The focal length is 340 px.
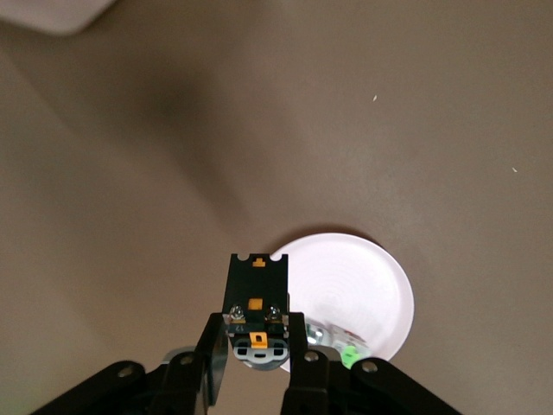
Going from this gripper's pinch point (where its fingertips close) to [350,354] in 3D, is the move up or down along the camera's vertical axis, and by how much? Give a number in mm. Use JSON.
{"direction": "down", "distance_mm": 101}

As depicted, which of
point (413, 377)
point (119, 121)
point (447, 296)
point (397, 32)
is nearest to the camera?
point (397, 32)

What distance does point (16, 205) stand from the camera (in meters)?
0.376

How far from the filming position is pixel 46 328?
0.411 m

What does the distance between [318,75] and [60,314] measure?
0.410 m

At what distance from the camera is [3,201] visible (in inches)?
14.78

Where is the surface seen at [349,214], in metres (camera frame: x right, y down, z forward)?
(0.077, 0.006, 0.365)

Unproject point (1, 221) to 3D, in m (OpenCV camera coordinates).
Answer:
(-0.319, 0.015, 0.381)

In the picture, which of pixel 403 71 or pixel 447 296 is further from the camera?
pixel 447 296

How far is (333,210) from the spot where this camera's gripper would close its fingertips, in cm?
22.1

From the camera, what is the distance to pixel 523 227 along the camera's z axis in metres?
0.362

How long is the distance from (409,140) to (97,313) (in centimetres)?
41.2

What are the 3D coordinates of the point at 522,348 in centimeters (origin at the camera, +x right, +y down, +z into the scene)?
(29.1, 16.7, 39.5)

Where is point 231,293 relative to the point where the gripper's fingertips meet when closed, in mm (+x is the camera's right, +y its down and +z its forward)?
(-10, -23, -17)

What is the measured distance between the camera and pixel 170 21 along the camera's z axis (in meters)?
0.328

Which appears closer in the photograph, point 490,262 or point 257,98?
point 257,98

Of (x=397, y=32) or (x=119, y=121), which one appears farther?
(x=119, y=121)

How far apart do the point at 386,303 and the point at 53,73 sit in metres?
0.435

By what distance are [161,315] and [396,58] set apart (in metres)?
0.385

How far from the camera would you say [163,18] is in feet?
1.074

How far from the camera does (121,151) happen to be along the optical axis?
1.175 ft

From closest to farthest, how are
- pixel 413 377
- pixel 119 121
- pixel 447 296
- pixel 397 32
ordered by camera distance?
1. pixel 397 32
2. pixel 119 121
3. pixel 447 296
4. pixel 413 377

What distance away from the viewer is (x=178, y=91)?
1.122 feet

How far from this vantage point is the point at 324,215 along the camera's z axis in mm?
366

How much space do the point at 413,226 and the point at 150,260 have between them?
0.299 meters

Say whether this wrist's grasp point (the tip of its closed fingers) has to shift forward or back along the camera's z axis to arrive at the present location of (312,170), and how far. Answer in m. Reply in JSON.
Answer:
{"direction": "forward", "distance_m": 0.192}

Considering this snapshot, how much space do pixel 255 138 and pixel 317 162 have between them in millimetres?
70
